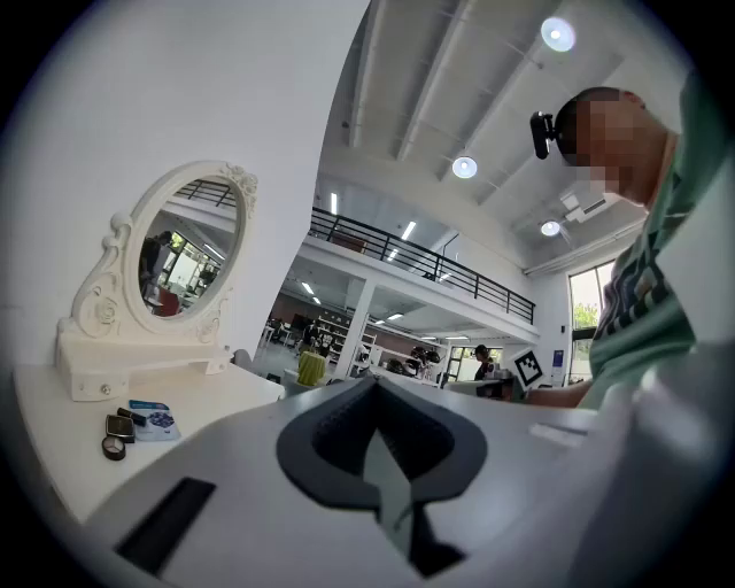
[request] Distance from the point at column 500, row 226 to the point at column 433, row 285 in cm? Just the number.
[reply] 355
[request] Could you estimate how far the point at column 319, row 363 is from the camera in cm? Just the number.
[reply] 400
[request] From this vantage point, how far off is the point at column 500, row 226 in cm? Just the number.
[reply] 465
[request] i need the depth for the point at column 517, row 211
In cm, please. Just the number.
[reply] 402
